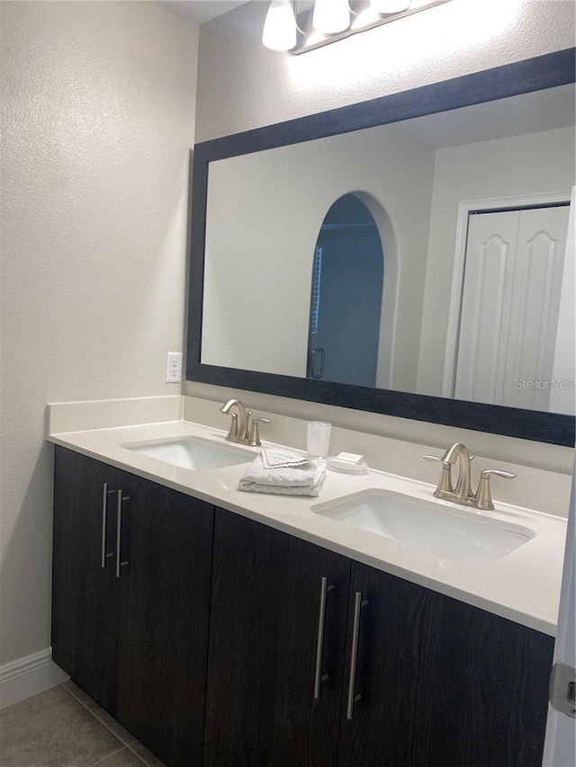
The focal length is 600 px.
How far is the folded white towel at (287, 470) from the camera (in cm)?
151.3
